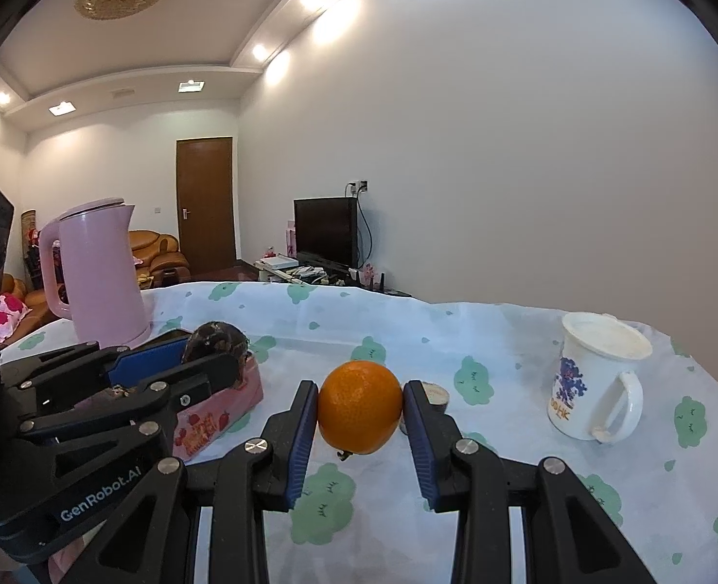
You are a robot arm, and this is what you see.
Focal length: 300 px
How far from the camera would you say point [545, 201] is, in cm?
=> 99.0 centimetres.
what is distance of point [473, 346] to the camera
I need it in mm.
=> 322 millimetres.
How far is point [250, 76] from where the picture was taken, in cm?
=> 301.7 centimetres.
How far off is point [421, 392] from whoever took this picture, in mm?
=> 106 millimetres.
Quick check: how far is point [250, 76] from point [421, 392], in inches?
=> 172.7 inches.
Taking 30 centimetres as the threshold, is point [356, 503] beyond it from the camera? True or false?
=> False.
